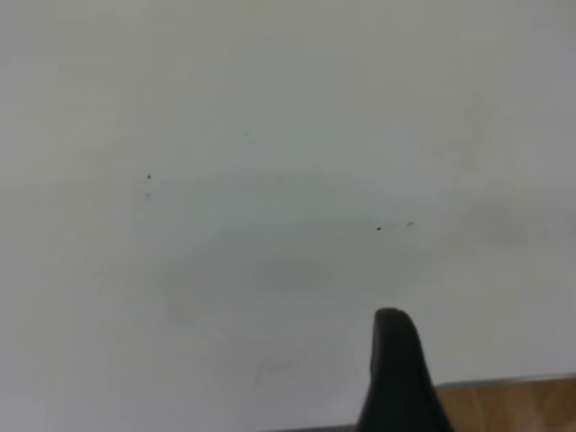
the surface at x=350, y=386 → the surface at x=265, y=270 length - 0.11 m.
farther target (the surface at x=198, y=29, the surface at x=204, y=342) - The surface at x=198, y=29.
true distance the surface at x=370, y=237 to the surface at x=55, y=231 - 0.27 m.
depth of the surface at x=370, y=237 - 0.47 m.
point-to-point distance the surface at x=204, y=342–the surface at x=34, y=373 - 0.13 m.
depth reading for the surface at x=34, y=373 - 0.42 m.
